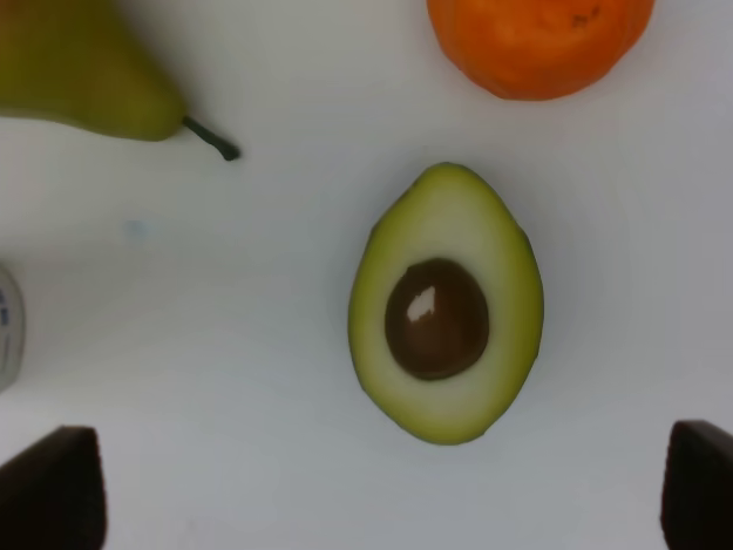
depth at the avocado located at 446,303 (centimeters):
22.7
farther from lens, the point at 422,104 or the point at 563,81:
point at 422,104
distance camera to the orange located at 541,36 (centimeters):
22.1
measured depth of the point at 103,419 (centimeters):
27.9
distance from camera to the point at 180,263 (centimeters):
27.6
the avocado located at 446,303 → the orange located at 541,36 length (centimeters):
8.8
